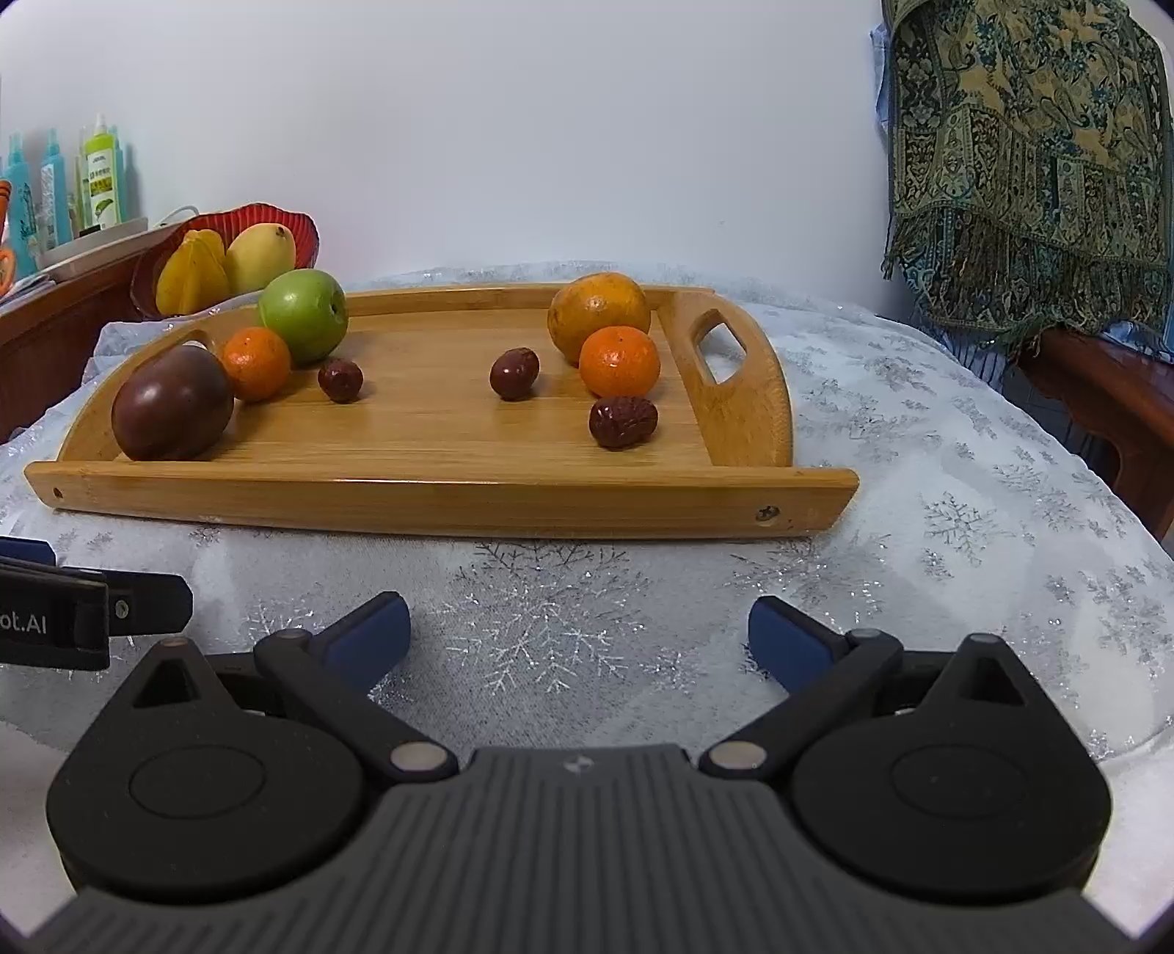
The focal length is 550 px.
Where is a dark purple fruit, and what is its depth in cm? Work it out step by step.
Pixel: (515, 372)
Endpoints: (502, 398), (525, 348)
Span in pixels = √((525 − 502)² + (398 − 348)²) = 55 px
Actual span ≈ 2.6 cm
Distance = focal length × actual span / span in pixels = 550 × 2.6 / 55 = 26.0 cm
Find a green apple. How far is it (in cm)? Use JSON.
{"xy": [303, 303], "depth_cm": 27.0}
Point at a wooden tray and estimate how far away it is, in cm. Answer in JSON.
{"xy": [422, 481], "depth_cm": 16.7}
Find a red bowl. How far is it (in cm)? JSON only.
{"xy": [230, 223], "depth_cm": 51.0}
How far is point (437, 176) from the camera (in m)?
0.605
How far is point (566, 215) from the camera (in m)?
0.631
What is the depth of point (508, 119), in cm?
56.7
